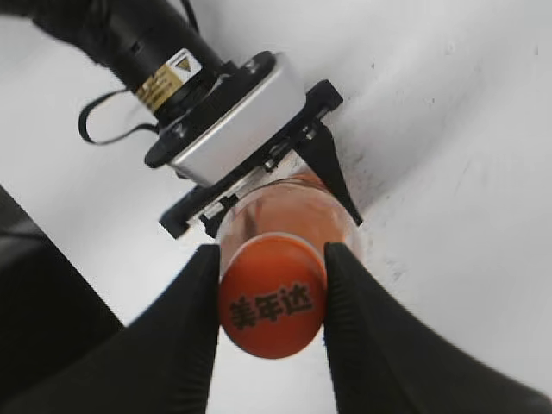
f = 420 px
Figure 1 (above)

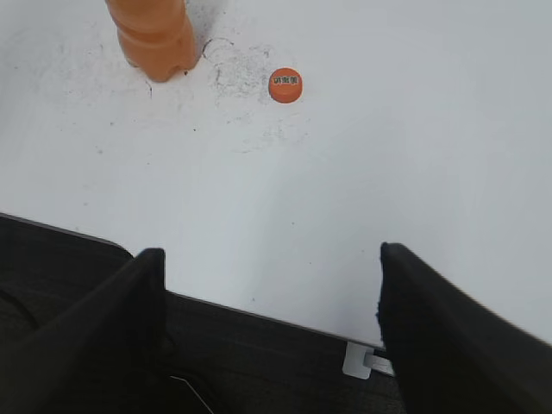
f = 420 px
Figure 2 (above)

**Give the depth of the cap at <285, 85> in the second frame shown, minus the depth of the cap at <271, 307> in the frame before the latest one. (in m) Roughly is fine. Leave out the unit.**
0.25

